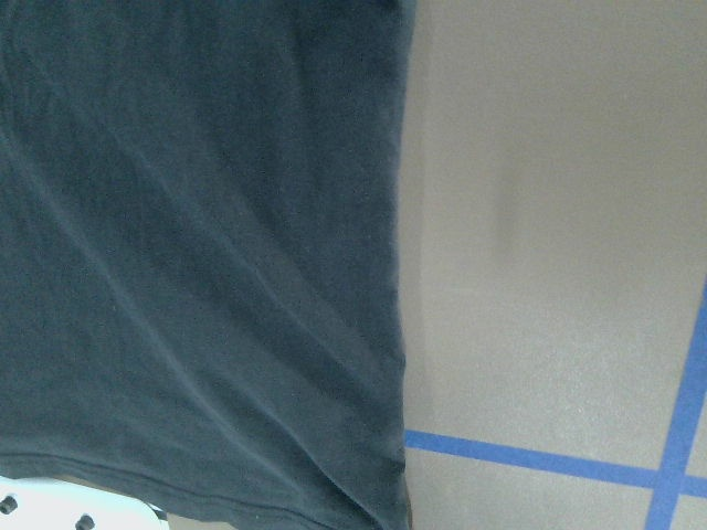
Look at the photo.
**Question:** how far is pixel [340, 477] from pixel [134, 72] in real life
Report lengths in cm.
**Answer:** About 20.8 centimeters, straight-line.

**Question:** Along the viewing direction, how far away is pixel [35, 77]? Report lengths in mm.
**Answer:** Looks like 234 millimeters.

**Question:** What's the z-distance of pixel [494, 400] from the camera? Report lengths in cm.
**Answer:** Depth: 22.8 centimeters.

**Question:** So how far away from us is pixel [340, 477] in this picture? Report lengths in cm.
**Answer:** Roughly 24.7 centimeters.

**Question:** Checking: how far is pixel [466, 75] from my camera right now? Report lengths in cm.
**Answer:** Somewhere near 19.0 centimeters.

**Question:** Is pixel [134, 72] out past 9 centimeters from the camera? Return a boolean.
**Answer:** True

